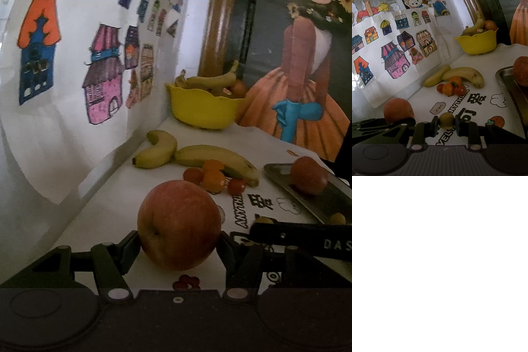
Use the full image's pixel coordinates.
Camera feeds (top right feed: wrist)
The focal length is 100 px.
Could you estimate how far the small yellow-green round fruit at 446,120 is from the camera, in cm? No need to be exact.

roughly 12 centimeters

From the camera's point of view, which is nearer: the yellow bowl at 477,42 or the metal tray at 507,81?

the metal tray

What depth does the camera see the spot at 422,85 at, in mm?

roughly 358 millimeters

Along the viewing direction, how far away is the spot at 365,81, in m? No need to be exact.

roughly 0.22 meters

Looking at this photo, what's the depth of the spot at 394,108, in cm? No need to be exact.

roughly 16 centimeters

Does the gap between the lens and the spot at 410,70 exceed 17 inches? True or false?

false

